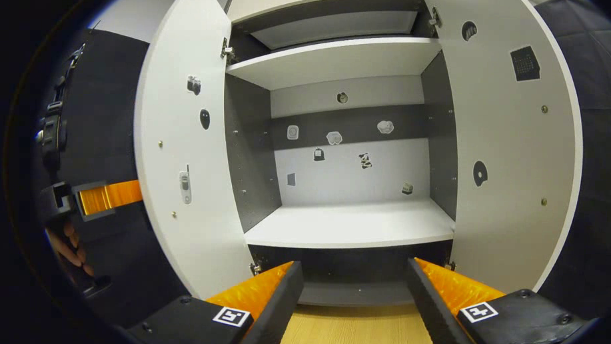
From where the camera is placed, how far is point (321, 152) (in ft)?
2.198

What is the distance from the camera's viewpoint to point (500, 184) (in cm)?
18.2

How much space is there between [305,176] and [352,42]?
0.477 m

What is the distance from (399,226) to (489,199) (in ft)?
0.834

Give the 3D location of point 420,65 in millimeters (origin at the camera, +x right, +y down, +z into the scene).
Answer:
(294, -333, 445)

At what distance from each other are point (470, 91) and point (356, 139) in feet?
1.360

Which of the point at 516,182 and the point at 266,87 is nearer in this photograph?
the point at 516,182

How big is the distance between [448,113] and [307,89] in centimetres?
44.0

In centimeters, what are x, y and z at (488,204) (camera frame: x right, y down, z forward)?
(25.0, 5.5, 21.4)

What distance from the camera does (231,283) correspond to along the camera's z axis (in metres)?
0.437

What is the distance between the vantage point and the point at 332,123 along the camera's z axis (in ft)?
2.109

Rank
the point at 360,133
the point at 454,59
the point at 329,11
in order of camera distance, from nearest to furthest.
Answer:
the point at 454,59
the point at 329,11
the point at 360,133

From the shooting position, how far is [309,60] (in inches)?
17.57

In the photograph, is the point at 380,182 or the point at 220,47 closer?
the point at 220,47

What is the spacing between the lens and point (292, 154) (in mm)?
701

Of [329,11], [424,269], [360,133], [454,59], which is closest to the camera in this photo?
[424,269]

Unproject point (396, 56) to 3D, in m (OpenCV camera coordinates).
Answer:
(0.202, -0.318, 0.406)

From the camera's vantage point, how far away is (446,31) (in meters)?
0.238

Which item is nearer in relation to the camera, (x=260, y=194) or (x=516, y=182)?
(x=516, y=182)

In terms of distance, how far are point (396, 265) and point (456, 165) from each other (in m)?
0.384

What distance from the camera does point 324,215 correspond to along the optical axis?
0.592 m

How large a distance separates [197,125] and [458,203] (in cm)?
55.2

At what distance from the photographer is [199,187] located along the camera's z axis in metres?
0.405
